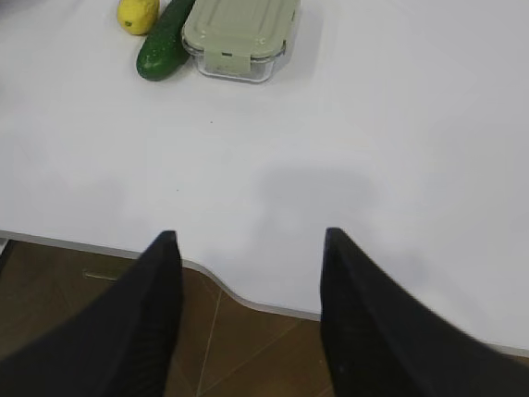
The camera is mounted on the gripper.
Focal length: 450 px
Q1. teleop check: sideways distance from claw to the lemon?
A1. Left by 11.3 cm.

Q2. Using the camera on my hand, how far up or down is the lemon from where I point?
A2. Up by 2.5 cm.

Q3. Ignoring left-right and up-down, how far ahead of the fingers along the gripper's pointing direction is the lemon?
A3. Around 42.9 cm.

